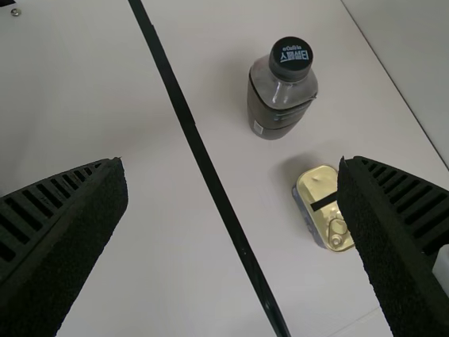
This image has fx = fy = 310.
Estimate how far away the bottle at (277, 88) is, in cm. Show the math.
True span ≈ 7.3 cm
Edge pixels: (248, 88), (317, 88)
Span in pixels = 317 − 248 = 69 px
Distance from the camera = focal length × true span ÷ span in pixels = 310 × 7.3 ÷ 69 = 32.8 cm
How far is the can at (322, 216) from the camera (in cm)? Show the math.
True span ≈ 9.4 cm
Edge pixels: (311, 169), (330, 250)
Span in pixels = √((330 − 311)² + (250 − 169)²) = 83 px
Distance from the camera = focal length × true span ÷ span in pixels = 310 × 9.4 ÷ 83 = 35.1 cm
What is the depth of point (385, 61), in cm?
47.6
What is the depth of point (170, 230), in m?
0.390
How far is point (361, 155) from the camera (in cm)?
44.1
